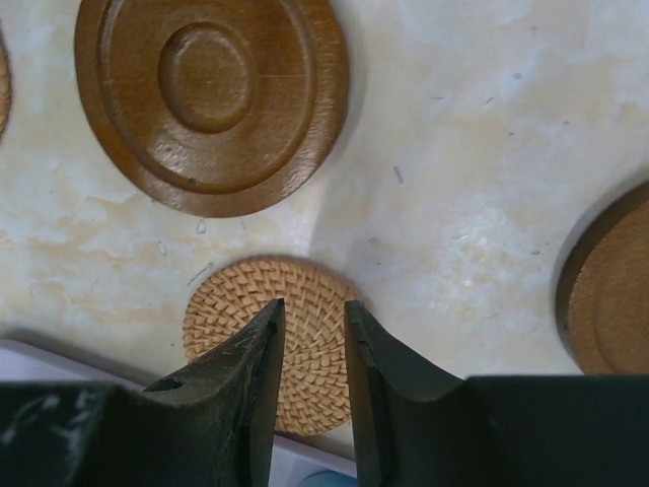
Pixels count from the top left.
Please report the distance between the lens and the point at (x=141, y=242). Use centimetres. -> Roughly 19.0 centimetres
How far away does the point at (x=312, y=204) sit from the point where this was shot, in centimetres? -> Roughly 17.2 centimetres
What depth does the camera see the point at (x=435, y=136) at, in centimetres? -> Roughly 15.7 centimetres
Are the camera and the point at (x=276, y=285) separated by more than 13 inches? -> No
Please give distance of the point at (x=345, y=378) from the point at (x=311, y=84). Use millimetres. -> Roughly 134 millimetres
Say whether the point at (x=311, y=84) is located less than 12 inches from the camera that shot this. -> Yes
